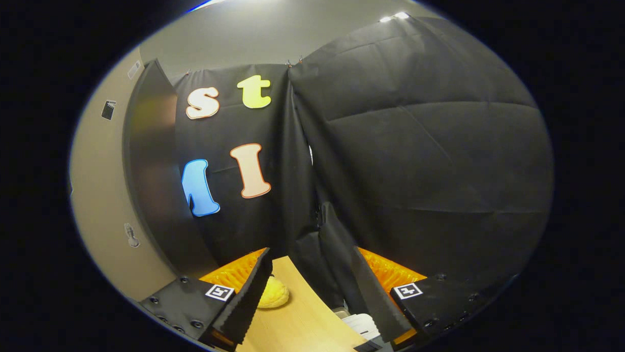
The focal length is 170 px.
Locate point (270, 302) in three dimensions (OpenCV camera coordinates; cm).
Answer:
(-13.8, 46.4, 35.9)

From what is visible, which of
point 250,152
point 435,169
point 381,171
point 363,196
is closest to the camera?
point 435,169

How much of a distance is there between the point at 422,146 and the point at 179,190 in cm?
79.4

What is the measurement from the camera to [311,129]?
810 mm

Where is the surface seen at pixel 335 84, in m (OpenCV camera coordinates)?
(0.103, -0.475, 0.625)

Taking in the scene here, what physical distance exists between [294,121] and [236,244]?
840mm

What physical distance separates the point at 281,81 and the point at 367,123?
709 mm

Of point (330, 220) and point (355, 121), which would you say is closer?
point (355, 121)

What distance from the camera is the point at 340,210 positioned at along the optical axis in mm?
770

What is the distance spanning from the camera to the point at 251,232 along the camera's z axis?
0.779m

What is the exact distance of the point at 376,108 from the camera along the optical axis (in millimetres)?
508

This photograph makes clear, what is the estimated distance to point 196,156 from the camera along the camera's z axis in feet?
2.074

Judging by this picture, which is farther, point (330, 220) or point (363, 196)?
point (330, 220)

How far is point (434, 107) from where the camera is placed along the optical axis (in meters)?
0.353

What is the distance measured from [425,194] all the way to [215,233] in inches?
36.51

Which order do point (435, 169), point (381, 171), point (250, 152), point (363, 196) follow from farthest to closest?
1. point (250, 152)
2. point (363, 196)
3. point (381, 171)
4. point (435, 169)

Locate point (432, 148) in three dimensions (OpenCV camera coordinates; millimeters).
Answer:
(366, -101, 392)

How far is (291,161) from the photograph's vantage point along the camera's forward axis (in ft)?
2.907

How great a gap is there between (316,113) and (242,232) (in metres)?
0.790

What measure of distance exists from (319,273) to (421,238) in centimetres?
69.2

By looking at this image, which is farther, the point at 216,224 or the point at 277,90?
the point at 277,90

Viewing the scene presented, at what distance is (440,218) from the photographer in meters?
0.388

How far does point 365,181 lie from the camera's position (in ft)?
1.996
